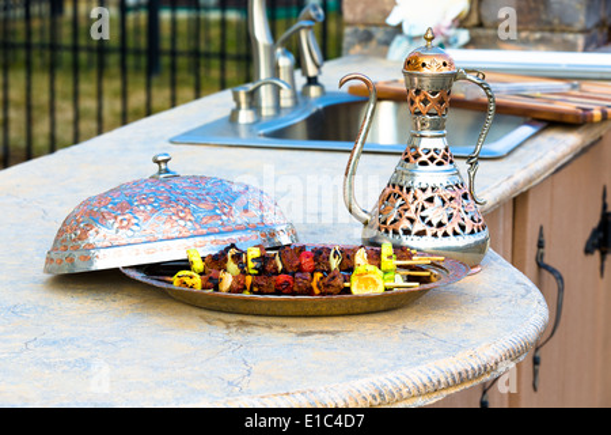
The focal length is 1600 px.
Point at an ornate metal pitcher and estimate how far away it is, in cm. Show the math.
Pixel: (427, 167)
Opposite edges: (427, 31), (429, 252)
Size in the image = sqrt((429 - 427)**2 + (252 - 31)**2) = 221 px
Physical size ~ 22.2 cm
Distance = focal length * physical size / size in the image = 1600 * 22.2 / 221 = 160.7 cm
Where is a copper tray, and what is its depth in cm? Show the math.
Pixel: (308, 302)
Opposite edges: (126, 275), (469, 272)
Size in the image = sqrt((469 - 126)**2 + (275 - 272)**2) = 343 px
Physical size ~ 31.8 cm
Distance = focal length * physical size / size in the image = 1600 * 31.8 / 343 = 148.3 cm
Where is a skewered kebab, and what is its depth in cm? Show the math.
Pixel: (300, 271)
Opposite edges: (162, 279), (439, 257)
Size in the image = sqrt((439 - 162)**2 + (279 - 257)**2) = 278 px
Physical size ~ 26.1 cm
Distance = focal length * physical size / size in the image = 1600 * 26.1 / 278 = 150.2 cm
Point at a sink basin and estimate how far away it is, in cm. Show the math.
Pixel: (345, 125)
Opposite edges: (171, 139), (541, 128)
Size in the image = sqrt((541 - 171)**2 + (139 - 128)**2) = 370 px
Physical size ~ 61.0 cm
Distance = focal length * physical size / size in the image = 1600 * 61.0 / 370 = 263.8 cm
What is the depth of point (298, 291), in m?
1.477
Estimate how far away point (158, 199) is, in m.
1.580
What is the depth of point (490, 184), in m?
2.000
